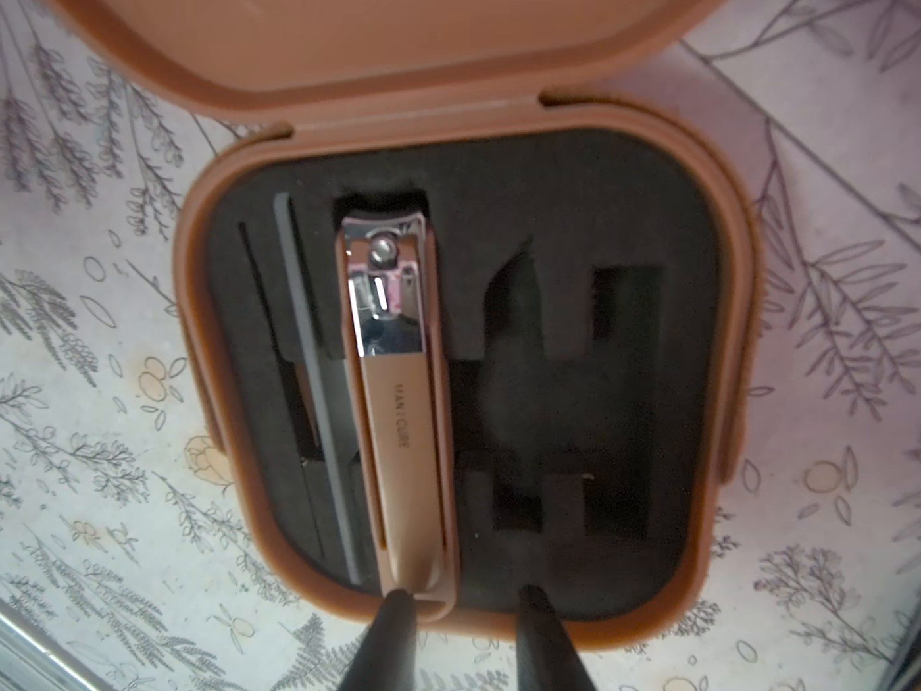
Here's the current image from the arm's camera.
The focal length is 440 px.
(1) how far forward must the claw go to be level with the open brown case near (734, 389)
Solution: 0.007 m
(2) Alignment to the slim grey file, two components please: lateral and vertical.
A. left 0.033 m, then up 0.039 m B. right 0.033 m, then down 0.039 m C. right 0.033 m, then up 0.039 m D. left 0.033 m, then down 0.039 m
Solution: A.
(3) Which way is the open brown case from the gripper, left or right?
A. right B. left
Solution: A.
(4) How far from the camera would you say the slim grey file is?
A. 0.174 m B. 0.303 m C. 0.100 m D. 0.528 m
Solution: C.
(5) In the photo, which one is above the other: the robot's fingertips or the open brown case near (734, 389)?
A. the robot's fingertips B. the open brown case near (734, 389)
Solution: B.
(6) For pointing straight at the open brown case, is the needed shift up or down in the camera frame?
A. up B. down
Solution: A.
